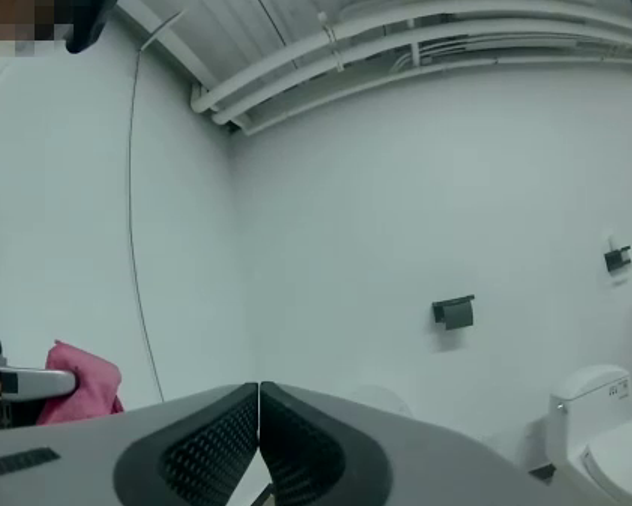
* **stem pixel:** not in the image
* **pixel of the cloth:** (84, 380)
